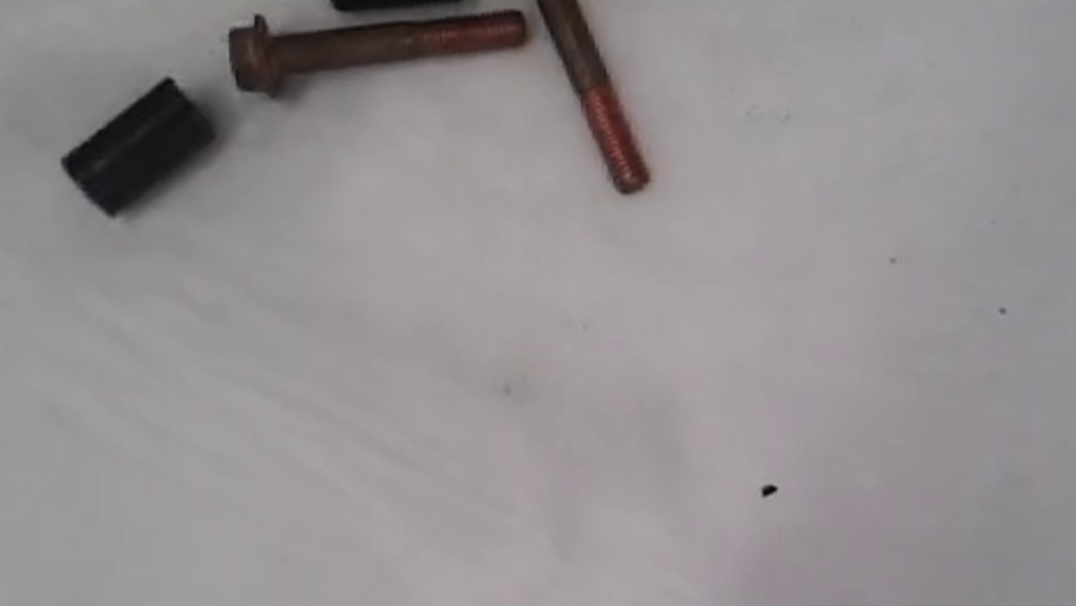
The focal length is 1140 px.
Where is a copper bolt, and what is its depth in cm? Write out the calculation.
Position in the image: (260, 54)
Endpoints: (230, 56), (480, 51)
Size in the image = √((480 − 230)² + (56 − 51)²) = 250 px
Real size ≈ 6.6 cm
Distance = focal length × real size ÷ size in the image = 1140 × 6.6 ÷ 250 = 30.1 cm
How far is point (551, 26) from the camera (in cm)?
30.8
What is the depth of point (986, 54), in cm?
31.4
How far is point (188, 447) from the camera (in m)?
0.304
